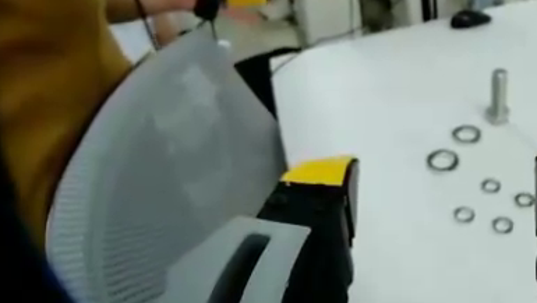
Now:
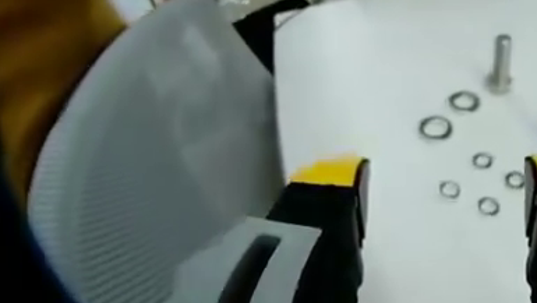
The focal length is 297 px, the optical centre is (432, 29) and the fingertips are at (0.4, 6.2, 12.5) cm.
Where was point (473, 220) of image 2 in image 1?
[486, 240]
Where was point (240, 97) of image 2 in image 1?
[244, 142]
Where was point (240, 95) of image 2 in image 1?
[244, 140]
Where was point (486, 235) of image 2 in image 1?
[498, 253]
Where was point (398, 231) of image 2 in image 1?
[414, 255]
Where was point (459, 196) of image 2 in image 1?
[473, 220]
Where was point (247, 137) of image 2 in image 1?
[255, 182]
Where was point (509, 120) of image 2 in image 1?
[511, 148]
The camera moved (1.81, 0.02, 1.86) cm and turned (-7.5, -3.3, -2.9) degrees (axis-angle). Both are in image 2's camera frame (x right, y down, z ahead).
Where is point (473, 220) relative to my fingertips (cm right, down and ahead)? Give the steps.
Same point in image 1: (486, 240)
Lens distortion: too large to triangulate
Depth by eye ≈ 18.5 cm
Right of the camera ≈ 3.0 cm
Down from the camera ≈ 14.1 cm
Offset = (right, down, depth) - fingertips = (3.0, 14.1, 18.5) - (0.4, 6.2, 12.5) = (2.6, 7.9, 6.0) cm
If I closed now, would that point be between the fingertips? no
